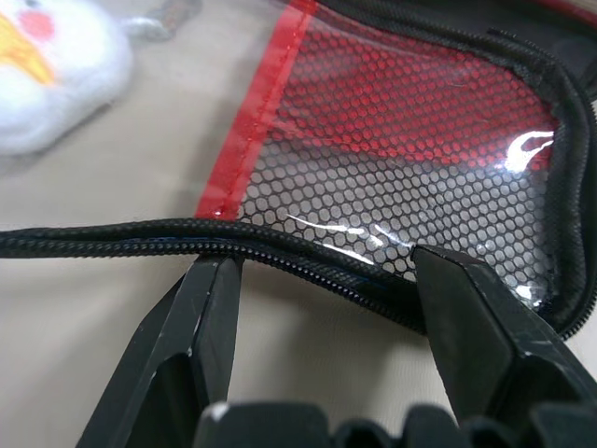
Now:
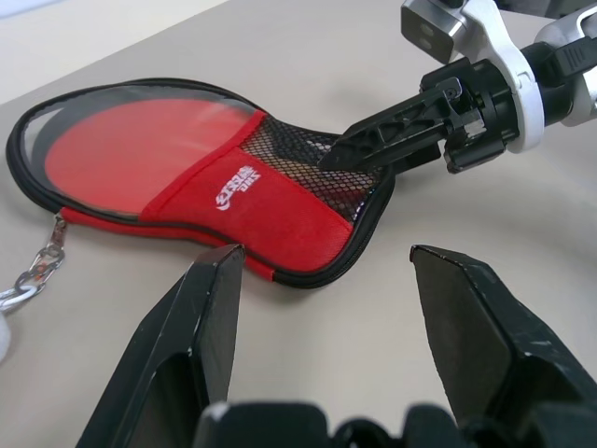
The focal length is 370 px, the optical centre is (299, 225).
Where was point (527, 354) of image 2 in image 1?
on the gripper
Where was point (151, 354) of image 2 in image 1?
on the gripper
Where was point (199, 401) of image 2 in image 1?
on the gripper
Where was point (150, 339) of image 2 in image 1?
on the gripper
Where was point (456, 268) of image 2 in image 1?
on the gripper
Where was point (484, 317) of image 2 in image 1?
on the gripper
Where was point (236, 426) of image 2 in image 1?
on the gripper
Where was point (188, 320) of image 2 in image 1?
on the gripper
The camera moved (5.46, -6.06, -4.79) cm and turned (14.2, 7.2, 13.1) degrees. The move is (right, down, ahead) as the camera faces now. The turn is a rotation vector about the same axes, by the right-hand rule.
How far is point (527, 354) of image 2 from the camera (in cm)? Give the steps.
Same point in image 1: it moves with the camera, so can't triangulate
Depth by eye ~ 6.0 cm
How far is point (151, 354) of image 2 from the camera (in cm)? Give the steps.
Same point in image 1: it moves with the camera, so can't triangulate
Depth by eye ~ 6.1 cm
